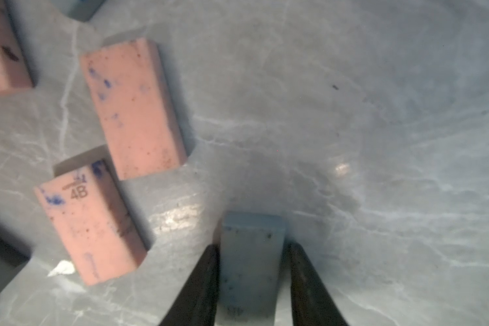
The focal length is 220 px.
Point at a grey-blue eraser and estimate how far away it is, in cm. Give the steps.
Location: (253, 233)
Edges: (220, 268), (279, 274)
Span in the image = √((279 − 220)² + (274 − 268)²) = 59 px
Real span ≈ 2.4 cm
Distance from the camera = focal length × real span ÷ span in the image = 220 × 2.4 ÷ 59 = 8.9 cm
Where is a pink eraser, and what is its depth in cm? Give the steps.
Location: (122, 71)
Edges: (99, 118), (170, 99)
Span in the image = √((170 − 99)² + (118 − 99)²) = 73 px
Real span ≈ 2.6 cm
Distance from the camera = focal length × real span ÷ span in the image = 220 × 2.6 ÷ 73 = 7.8 cm
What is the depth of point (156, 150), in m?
0.081
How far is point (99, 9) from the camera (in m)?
0.081
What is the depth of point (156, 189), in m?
0.093
